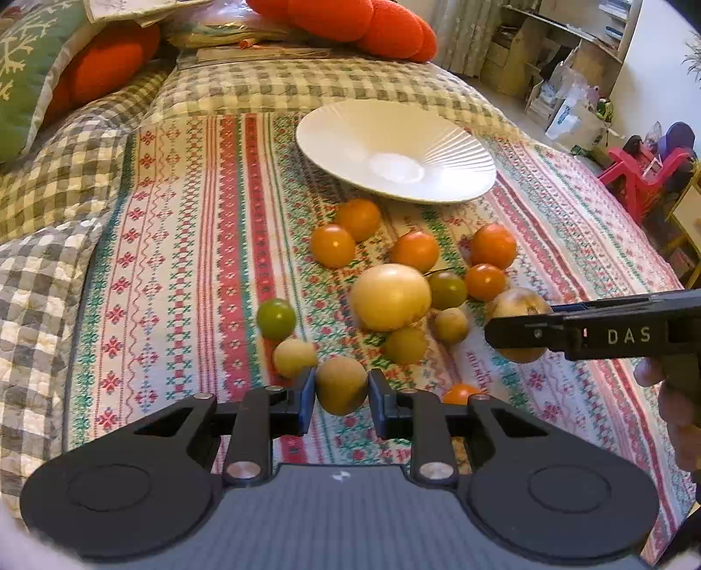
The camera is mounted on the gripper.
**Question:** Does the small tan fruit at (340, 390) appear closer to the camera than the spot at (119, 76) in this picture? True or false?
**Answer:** true

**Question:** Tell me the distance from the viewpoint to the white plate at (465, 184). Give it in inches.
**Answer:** It's about 11.9 in away.

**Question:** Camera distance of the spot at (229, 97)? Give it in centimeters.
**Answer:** Roughly 32.2 cm.

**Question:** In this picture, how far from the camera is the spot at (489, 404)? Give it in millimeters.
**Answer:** Approximately 87 mm.

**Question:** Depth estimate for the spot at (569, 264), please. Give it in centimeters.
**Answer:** Around 31.0 cm.

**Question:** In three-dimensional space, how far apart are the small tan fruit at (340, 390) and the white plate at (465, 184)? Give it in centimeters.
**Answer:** Best guess: 25.8 cm.

